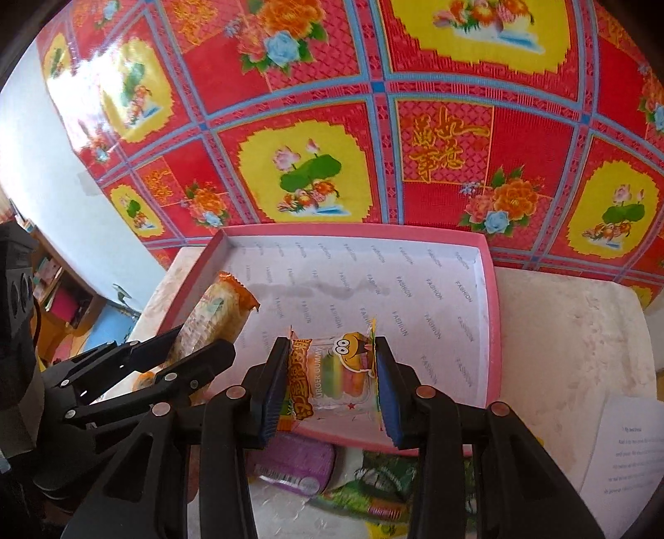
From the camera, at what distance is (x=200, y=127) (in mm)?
173

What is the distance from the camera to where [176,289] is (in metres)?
0.278

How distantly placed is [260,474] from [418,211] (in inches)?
9.18

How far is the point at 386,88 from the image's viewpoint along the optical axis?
0.410 feet

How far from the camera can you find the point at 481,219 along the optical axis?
0.601 ft

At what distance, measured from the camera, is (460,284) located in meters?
0.202

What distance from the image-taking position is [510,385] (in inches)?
5.63

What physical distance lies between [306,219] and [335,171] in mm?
65

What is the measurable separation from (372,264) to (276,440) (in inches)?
6.67

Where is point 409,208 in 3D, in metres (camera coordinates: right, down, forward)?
(0.064, -0.058, 0.200)

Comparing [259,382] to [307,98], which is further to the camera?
[307,98]

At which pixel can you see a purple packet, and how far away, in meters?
[295,460], 0.132 meters

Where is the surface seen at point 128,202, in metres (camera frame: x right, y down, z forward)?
(-0.306, -0.113, 0.278)

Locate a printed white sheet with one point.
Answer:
(623,456)

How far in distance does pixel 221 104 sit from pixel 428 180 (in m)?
0.173

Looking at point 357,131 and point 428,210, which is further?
point 428,210

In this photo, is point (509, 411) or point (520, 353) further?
point (520, 353)

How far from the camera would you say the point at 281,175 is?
0.204 m

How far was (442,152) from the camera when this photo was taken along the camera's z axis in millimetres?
151
